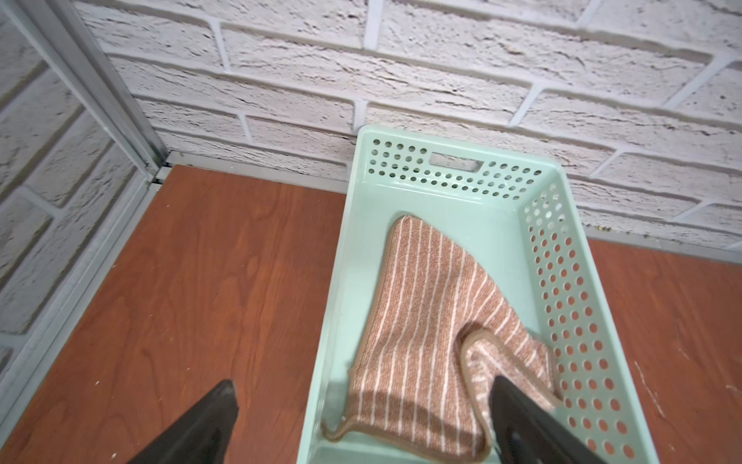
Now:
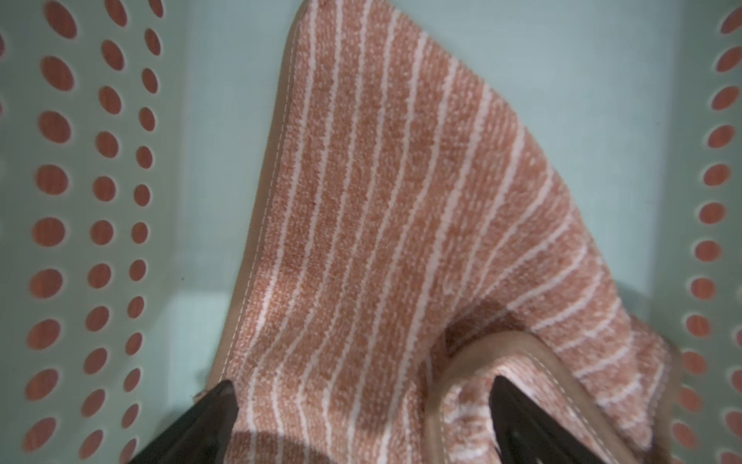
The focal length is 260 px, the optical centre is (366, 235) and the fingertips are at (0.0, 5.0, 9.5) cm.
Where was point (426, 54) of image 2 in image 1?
[443, 239]
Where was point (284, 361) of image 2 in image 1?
[397, 344]
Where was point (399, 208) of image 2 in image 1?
[439, 283]
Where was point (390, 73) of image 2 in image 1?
[431, 243]
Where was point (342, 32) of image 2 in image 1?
[412, 229]
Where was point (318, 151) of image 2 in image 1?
[403, 266]
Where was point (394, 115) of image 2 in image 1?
[434, 255]
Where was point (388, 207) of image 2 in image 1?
[435, 284]
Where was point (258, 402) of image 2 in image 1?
[384, 366]
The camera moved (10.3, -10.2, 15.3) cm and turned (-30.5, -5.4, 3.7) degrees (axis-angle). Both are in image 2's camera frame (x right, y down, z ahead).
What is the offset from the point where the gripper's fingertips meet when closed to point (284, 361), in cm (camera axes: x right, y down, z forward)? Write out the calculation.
Match in image 1: (397, 344)
Lens distortion: small
With the camera's turn undone = (397, 344) rotated by (30.5, 5.4, -3.7) degrees = (422, 197)
Shift in y = 197 − 361 = -164 px
Pixels from centre = 197 − 235 = -38 px
Depth = (focal length × move down − pixels from centre × move ahead) / shift = (260 × (-10.2) − (-38) × 15.3) / (-164) = (-2652 − (-581.4)) / (-164) = -2070.6 / (-164) = 12.6 cm
Right of the camera ≈ -4.0 cm
Down from the camera ≈ 5.7 cm
From the fingertips = (right, down, depth) − fingertips = (-4.0, 5.7, 12.6) − (0.0, 5.0, 9.5) = (-4.0, 0.7, 3.1) cm
If I closed now, would that point be between the fingertips? no
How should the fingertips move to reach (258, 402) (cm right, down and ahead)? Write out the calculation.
Match in image 1: (384, 366)
Lens distortion: small
With the camera's turn undone = (384, 366) rotated by (30.5, 5.4, -3.7) degrees = (410, 216)
Shift in y = 216 − 402 = -186 px
Pixels from centre = 216 − 235 = -19 px
Depth = (focal length × move down − pixels from centre × move ahead) / shift = (260 × (-10.2) − (-19) × 15.3) / (-186) = (-2652 − (-290.7)) / (-186) = -2361.3 / (-186) = 12.7 cm
Right of the camera ≈ -5.3 cm
Down from the camera ≈ 7.6 cm
From the fingertips = (right, down, depth) − fingertips = (-5.3, 7.6, 12.7) − (0.0, 5.0, 9.5) = (-5.3, 2.6, 3.2) cm
If I closed now, would that point be between the fingertips? no
